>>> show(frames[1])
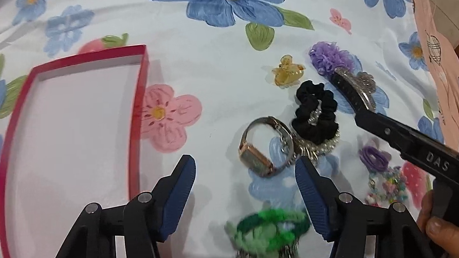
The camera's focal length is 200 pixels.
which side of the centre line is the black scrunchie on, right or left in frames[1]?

right

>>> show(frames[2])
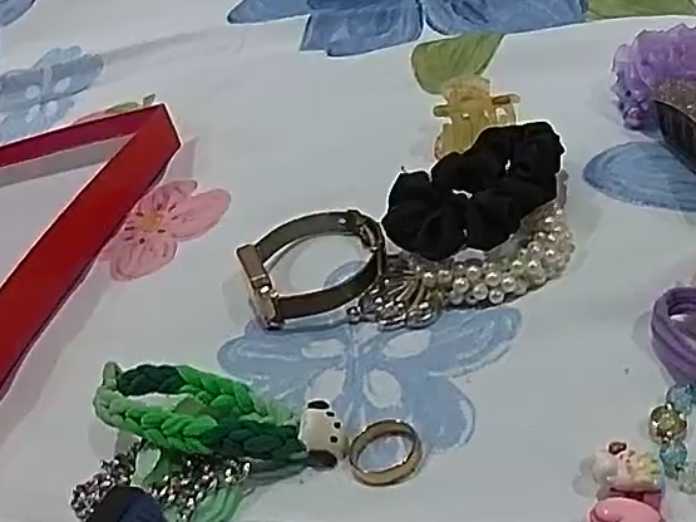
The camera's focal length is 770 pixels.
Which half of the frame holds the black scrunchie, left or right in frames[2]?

right

